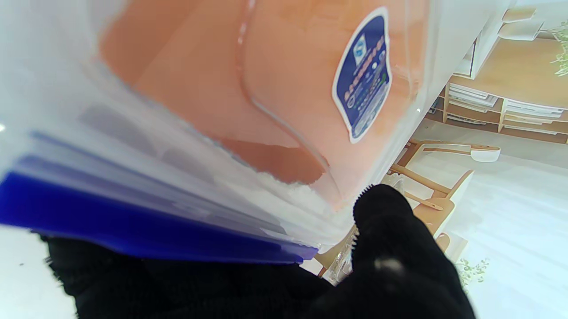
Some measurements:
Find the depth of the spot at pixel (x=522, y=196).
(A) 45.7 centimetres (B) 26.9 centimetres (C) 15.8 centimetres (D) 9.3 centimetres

(A) 45.7 centimetres

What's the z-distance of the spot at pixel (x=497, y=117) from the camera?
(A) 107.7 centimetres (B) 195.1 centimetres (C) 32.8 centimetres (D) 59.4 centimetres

(D) 59.4 centimetres

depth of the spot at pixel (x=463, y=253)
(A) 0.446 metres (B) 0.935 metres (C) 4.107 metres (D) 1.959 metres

(A) 0.446 metres

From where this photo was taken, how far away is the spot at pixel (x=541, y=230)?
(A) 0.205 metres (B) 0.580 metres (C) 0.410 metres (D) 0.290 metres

(C) 0.410 metres

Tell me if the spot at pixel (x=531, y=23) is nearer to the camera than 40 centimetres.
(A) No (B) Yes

(A) No

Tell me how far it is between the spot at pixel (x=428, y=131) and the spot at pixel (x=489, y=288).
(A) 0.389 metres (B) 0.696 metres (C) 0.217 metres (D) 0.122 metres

(A) 0.389 metres

